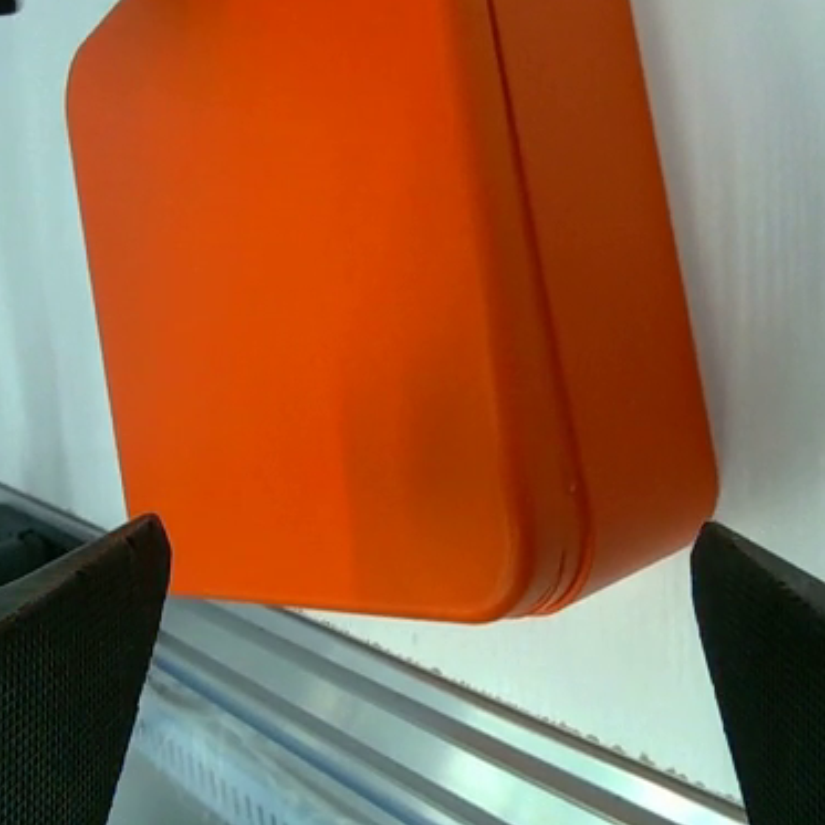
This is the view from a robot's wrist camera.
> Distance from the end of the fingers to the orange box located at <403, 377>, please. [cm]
4.3 cm.
